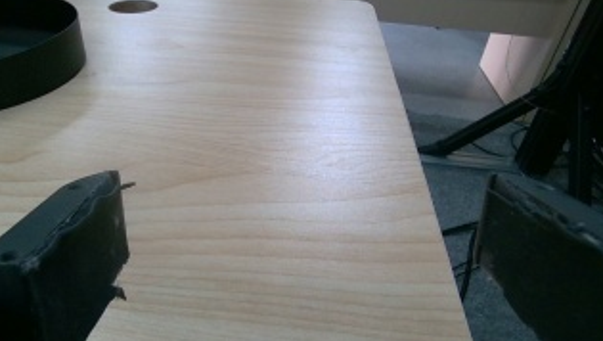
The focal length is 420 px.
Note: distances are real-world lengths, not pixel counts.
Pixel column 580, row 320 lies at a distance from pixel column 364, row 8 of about 43.9 centimeters.
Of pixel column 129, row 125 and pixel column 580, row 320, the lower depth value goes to pixel column 580, row 320.
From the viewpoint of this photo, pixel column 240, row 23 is 39.4 centimeters away.
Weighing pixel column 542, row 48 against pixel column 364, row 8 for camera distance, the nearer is pixel column 364, row 8.
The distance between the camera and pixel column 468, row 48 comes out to 229.6 centimeters.
